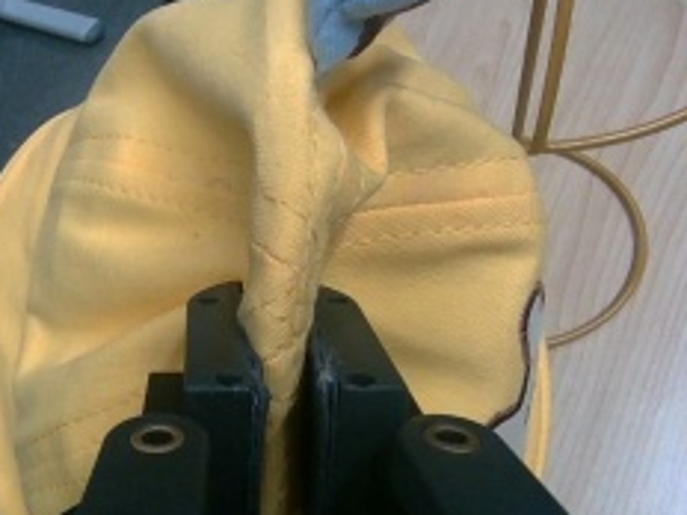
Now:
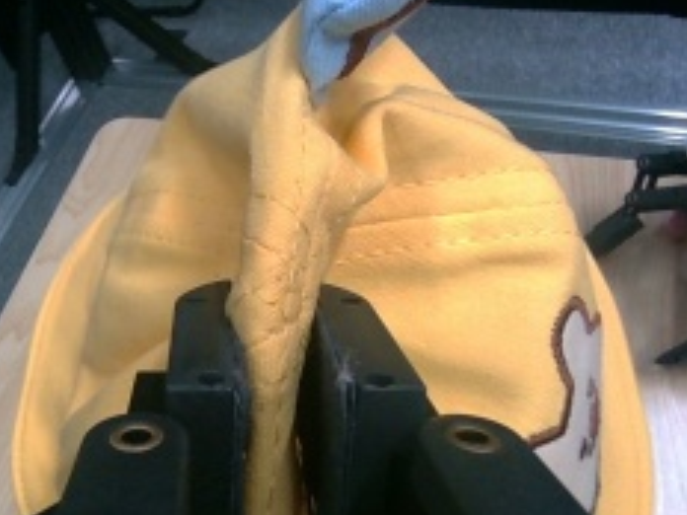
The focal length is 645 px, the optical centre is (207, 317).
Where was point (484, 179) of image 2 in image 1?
moved
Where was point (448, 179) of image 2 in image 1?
moved
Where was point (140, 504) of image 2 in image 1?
on the gripper
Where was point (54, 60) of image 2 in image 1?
out of view
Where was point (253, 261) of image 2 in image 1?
moved
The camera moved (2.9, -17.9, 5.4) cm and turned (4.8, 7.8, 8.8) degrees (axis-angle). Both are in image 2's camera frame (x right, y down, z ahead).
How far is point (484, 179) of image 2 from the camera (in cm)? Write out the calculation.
In image 1: it moved, so can't triangulate
Depth ≈ 13.1 cm
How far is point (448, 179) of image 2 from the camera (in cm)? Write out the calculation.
In image 1: it moved, so can't triangulate
Depth ≈ 13.2 cm
